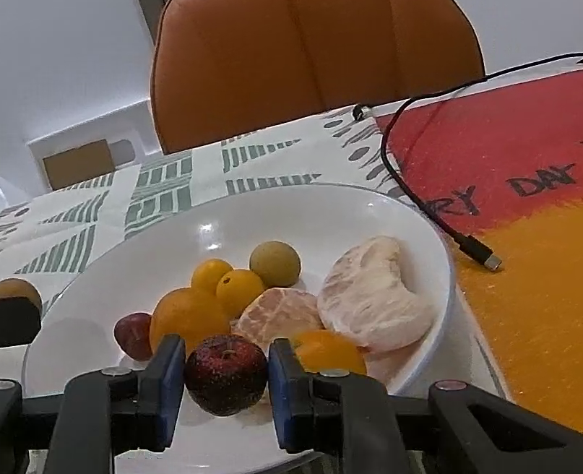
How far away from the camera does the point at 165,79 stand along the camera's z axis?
2.239 ft

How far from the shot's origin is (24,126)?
165.4 centimetres

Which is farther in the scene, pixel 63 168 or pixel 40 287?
pixel 63 168

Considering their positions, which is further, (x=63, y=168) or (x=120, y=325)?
(x=63, y=168)

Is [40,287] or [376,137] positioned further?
[376,137]

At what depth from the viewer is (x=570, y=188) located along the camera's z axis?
31.9 cm

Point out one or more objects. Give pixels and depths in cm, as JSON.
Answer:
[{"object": "red mat", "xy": [576, 147], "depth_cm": 35.9}, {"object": "orange chair", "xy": [316, 46], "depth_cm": 76.2}]

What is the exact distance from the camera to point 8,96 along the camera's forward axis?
1.60 m

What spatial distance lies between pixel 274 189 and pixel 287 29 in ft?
1.67

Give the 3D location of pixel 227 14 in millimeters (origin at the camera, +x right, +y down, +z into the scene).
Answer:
(-87, -318, 720)

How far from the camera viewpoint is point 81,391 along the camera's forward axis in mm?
84

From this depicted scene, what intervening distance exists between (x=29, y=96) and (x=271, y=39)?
122.0 centimetres

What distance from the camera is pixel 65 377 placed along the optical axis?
0.24 m

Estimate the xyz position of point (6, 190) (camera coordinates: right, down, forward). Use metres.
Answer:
(-0.939, -0.151, 1.604)

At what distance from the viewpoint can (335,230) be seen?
0.29m

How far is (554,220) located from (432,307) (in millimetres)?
143

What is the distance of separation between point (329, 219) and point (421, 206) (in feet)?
0.22

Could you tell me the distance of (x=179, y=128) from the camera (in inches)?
26.98
